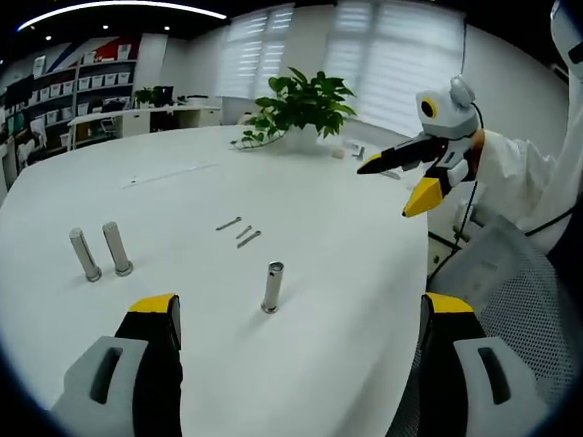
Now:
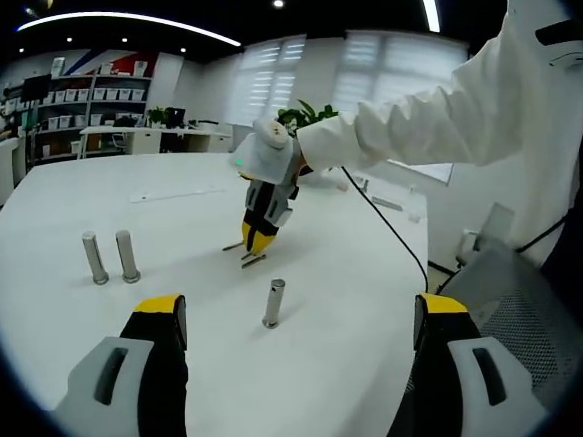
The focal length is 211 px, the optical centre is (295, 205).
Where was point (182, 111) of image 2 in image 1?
[170, 88]
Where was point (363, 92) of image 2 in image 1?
[356, 58]
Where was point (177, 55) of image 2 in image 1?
[161, 34]
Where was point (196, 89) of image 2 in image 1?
[183, 65]
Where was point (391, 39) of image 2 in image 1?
[384, 6]
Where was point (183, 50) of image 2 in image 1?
[167, 28]
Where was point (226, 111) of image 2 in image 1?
[215, 84]
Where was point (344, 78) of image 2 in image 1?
[336, 45]
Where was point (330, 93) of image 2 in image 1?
[322, 60]
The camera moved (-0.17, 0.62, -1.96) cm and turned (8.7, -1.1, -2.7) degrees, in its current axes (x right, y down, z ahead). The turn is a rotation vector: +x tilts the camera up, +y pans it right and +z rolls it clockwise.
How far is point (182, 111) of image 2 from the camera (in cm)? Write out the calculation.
Match in image 1: (170, 88)
Lens distortion: too large to triangulate
Depth ~ 299.9 cm
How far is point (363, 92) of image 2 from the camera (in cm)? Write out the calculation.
Match in image 1: (356, 58)
Lens distortion: too large to triangulate
Depth ~ 221.0 cm
